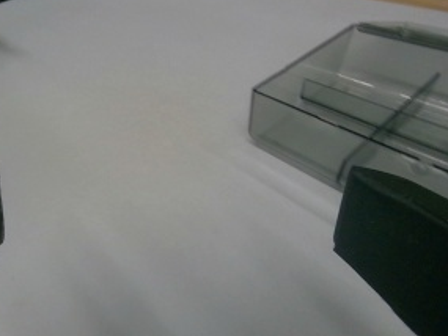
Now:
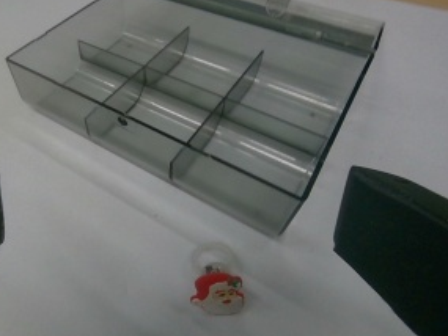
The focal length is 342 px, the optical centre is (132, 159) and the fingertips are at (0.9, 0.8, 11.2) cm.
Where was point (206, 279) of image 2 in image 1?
out of view
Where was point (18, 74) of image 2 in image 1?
[261, 106]
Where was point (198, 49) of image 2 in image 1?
[442, 98]
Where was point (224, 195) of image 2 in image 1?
out of view
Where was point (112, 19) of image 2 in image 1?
[335, 60]
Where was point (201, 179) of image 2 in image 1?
out of view
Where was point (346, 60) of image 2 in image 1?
out of view
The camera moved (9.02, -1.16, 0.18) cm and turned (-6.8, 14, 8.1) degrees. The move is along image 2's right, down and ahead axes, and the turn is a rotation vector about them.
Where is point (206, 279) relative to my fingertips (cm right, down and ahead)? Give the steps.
In image 1: out of view, so can't triangulate
Depth by eye ≈ 14.2 cm
Right of the camera = (x − centre x) × depth / focal length = (206 − 132) × 14.2 / 342 = 3.1 cm
Down from the camera = (y − centre y) × depth / focal length = (279 − 159) × 14.2 / 342 = 5.0 cm
From the fingertips = (right, down, depth) − fingertips = (3.1, 5.0, 14.2) − (0.9, 0.8, 11.2) = (2.2, 4.2, 3.0) cm
Between the fingers? no
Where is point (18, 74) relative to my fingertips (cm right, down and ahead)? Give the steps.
In image 1: (261, 106)
Lens distortion: small
With the camera's turn undone = (261, 106) rotated by (6.8, -14, -8.1) degrees = (163, 56)
Shift in x = 163 − 18 = 145 px
Pixels from centre = 163 − 132 = 31 px
Depth = (focal length × move right − pixels from centre × move ahead) / shift = (342 × 9.02 − 31 × 0.18) / 145 = (3084.84 − 5.58) / 145 = 3079.26 / 145 = 21.2 cm
Right of the camera = (x − centre x) × depth / focal length = (18 − 132) × 21.2 / 342 = -7.1 cm
Down from the camera = (y − centre y) × depth / focal length = (74 − 159) × 21.2 / 342 = -5.3 cm
From the fingertips = (right, down, depth) − fingertips = (-7.1, -5.3, 21.2) − (0.9, 0.8, 11.2) = (-8.0, -6.1, 10.0) cm
Between the fingers? no
